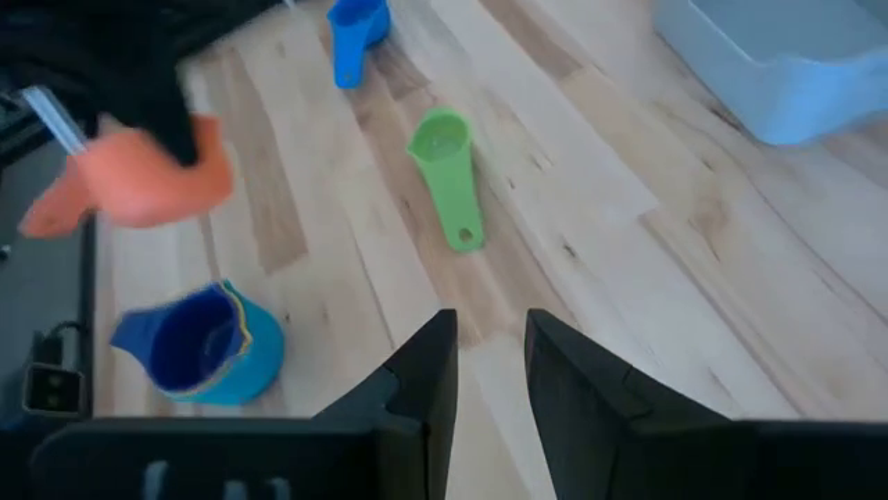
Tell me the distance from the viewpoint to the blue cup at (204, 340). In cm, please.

35.7 cm.

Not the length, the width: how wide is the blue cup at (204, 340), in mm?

97 mm.

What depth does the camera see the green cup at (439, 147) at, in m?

0.395 m.

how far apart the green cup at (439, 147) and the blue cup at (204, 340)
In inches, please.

9.9 in.

